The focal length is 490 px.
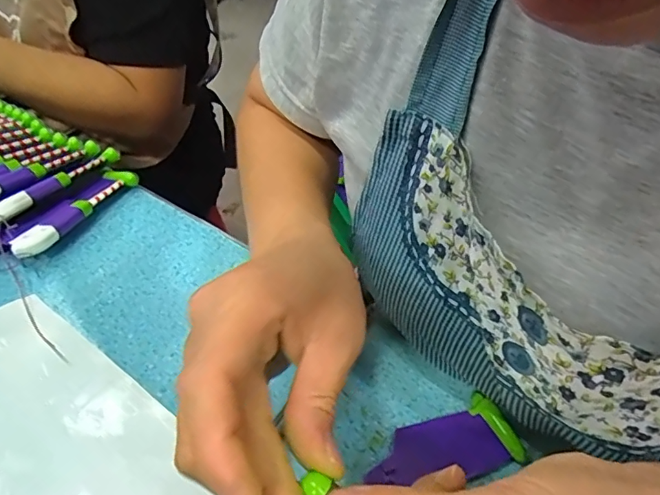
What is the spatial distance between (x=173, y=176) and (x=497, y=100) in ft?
2.507

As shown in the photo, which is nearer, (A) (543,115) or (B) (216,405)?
(B) (216,405)

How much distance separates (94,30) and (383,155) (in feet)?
1.695

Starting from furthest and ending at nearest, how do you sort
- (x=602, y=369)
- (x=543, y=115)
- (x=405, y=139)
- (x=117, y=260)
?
(x=117, y=260), (x=405, y=139), (x=543, y=115), (x=602, y=369)

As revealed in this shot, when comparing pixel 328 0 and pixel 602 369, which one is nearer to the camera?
pixel 602 369

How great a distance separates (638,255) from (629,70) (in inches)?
2.72

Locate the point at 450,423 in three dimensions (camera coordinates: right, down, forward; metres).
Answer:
(0.070, 0.102, 0.282)

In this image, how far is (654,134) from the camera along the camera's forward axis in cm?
16.3

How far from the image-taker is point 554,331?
0.557 ft

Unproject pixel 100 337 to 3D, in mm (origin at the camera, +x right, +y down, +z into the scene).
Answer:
(-144, 57, 319)

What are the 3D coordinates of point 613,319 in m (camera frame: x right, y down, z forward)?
(0.116, 0.029, 0.196)

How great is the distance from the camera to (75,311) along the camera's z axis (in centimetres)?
33.5

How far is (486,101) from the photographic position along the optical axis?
0.660 ft

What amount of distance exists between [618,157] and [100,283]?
33.0 cm

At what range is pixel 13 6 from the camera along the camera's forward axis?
66.3 cm

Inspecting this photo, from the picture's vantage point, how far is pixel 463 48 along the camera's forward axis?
201mm

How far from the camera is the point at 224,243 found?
39.6 cm

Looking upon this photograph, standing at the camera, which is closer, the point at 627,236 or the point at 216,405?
the point at 216,405

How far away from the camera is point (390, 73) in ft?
0.772

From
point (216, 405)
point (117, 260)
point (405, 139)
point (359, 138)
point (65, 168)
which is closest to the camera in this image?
point (216, 405)

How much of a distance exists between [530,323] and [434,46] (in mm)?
120

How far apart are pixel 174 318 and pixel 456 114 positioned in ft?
0.750

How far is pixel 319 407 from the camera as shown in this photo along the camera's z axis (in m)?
0.180
